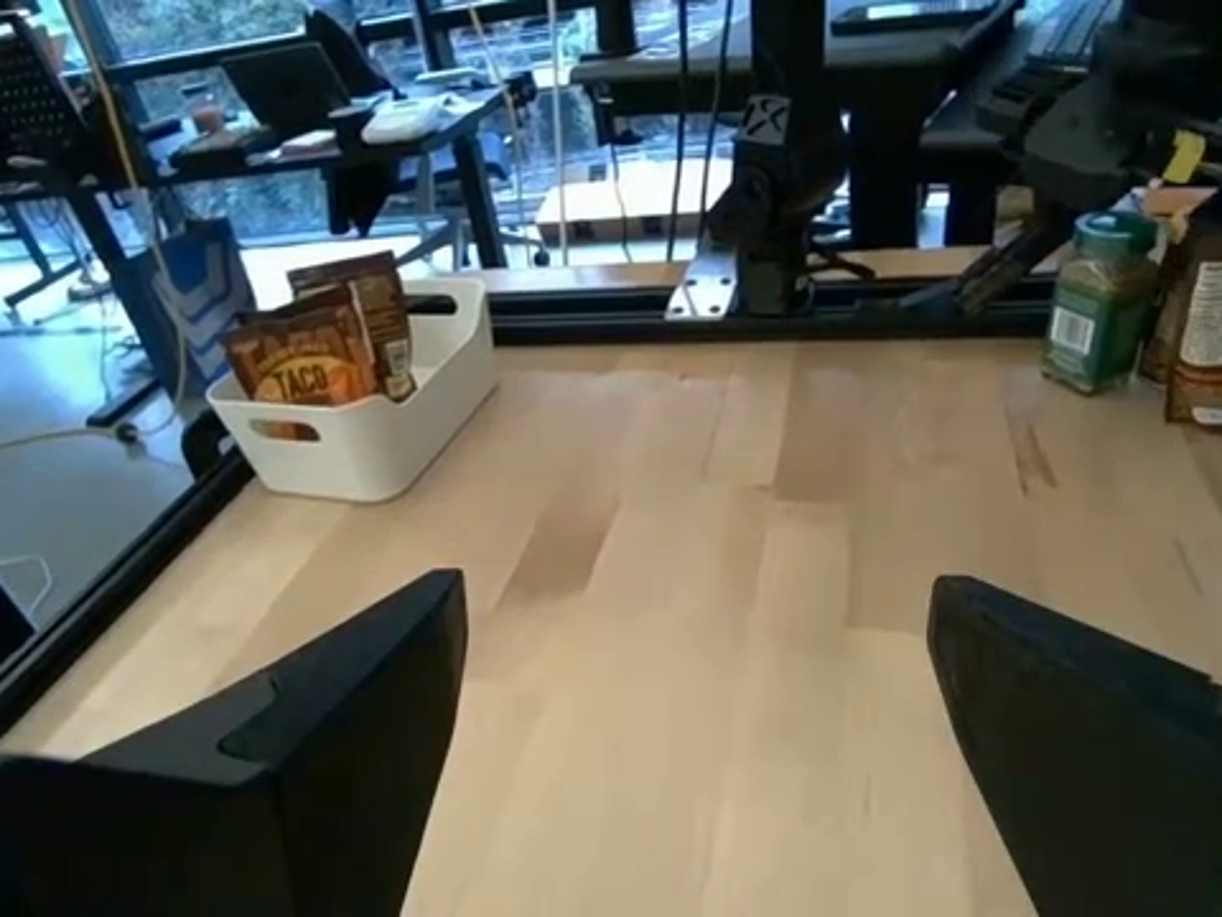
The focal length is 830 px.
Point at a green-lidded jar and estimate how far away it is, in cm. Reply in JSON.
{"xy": [1108, 276], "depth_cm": 49.1}
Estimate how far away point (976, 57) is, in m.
0.908
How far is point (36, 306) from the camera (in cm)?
387.3
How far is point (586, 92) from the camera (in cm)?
103.2
